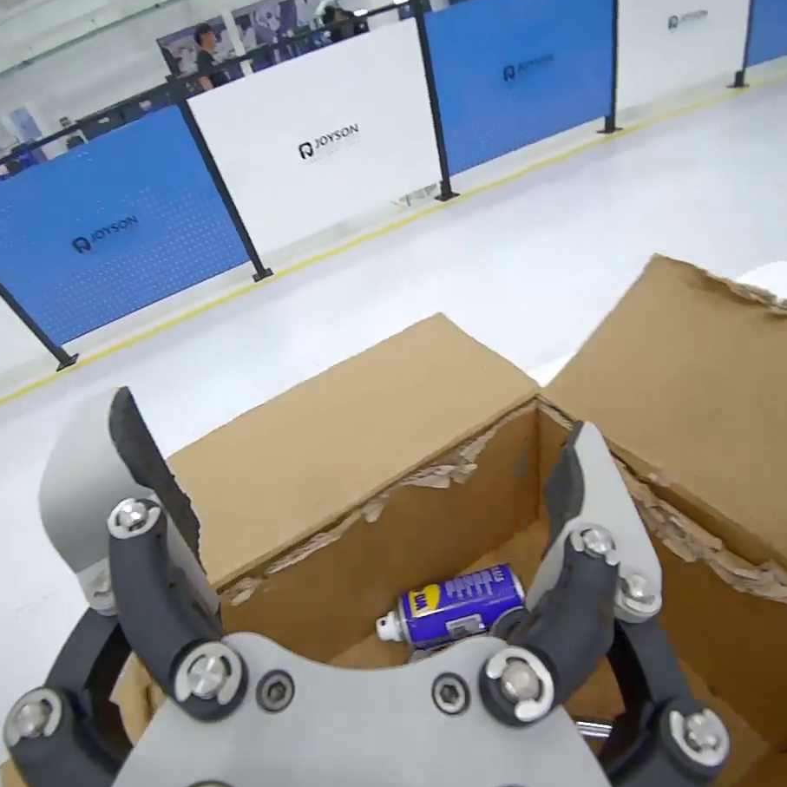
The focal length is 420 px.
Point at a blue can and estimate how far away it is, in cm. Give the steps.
Location: (459, 597)
Edge pixels: (377, 635), (521, 587)
Size in pixels = sqrt((521 - 377)^2 + (635 - 587)^2) = 152 px
Physical size: about 11.8 cm
Distance = focal length * physical size / size in pixels = 420 * 11.8 / 152 = 32.6 cm
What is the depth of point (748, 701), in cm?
23.2
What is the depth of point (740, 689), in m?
0.234
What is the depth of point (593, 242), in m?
2.065
